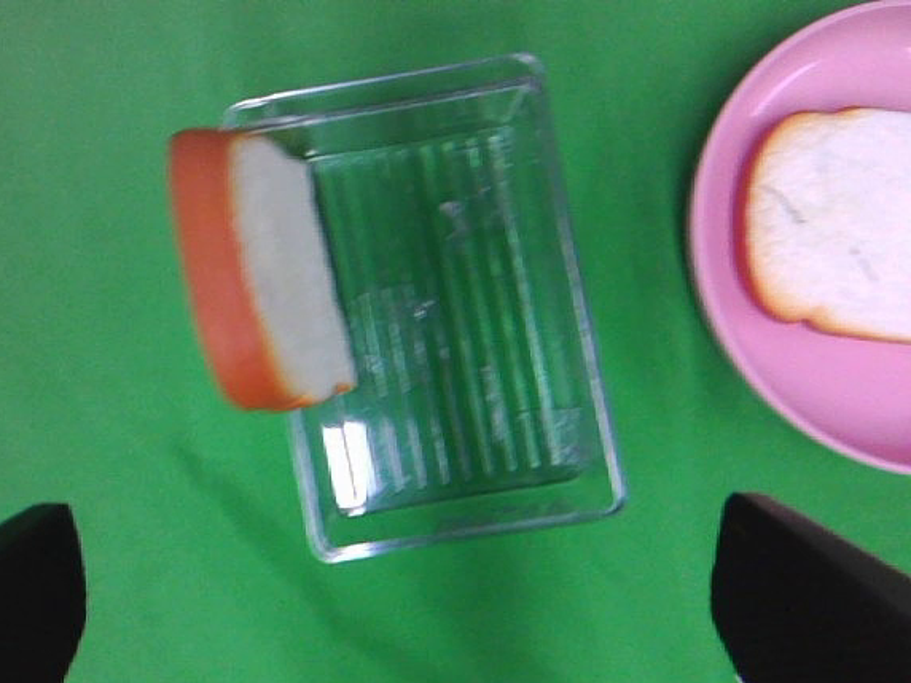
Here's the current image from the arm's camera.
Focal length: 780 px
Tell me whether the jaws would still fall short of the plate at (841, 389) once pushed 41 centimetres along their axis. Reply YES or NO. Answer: NO
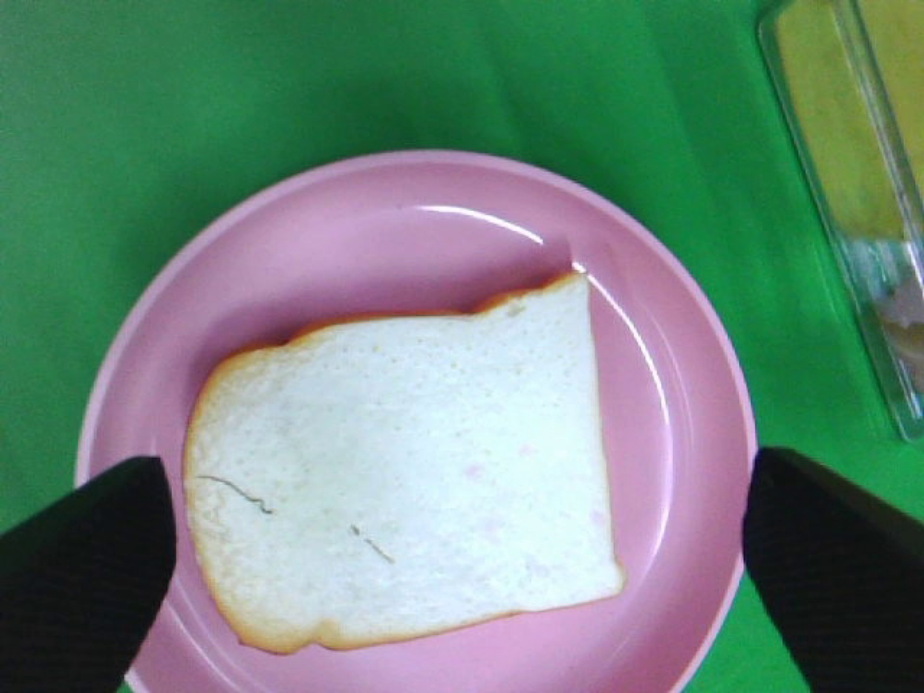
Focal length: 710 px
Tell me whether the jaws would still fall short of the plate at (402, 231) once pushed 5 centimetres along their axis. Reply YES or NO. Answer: YES
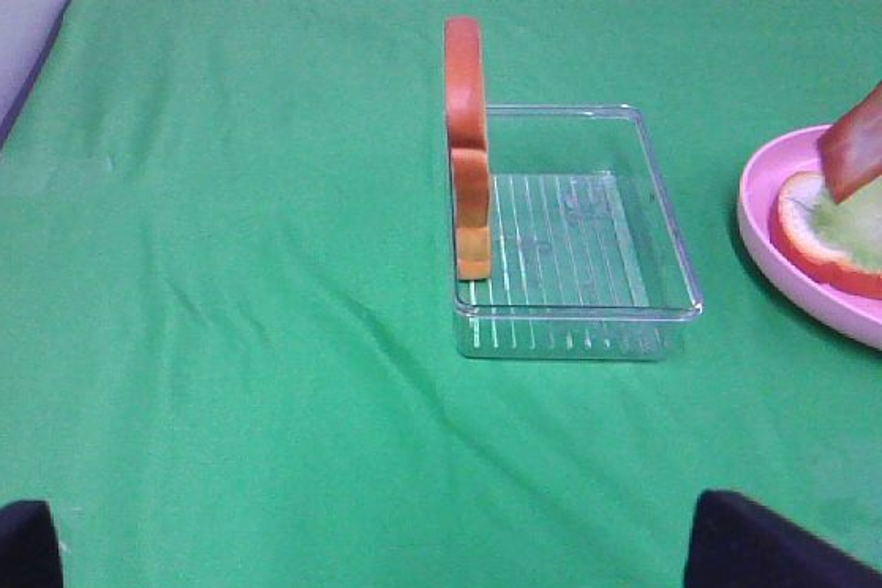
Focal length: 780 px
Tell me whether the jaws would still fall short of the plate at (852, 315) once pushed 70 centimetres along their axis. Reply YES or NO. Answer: NO
